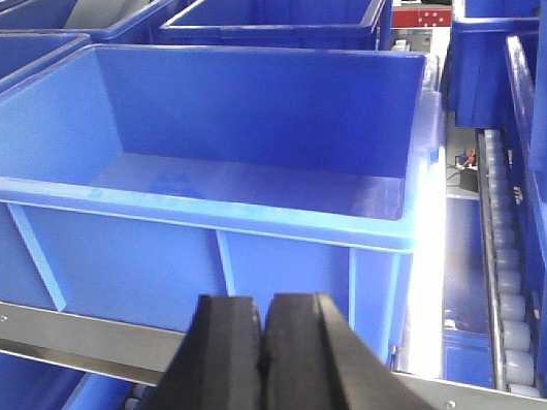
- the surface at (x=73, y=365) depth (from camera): 21 inches
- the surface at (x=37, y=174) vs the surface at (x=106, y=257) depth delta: 7 inches
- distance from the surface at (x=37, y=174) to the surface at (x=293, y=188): 13 inches
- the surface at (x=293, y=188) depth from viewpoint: 26 inches
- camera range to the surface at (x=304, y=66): 25 inches
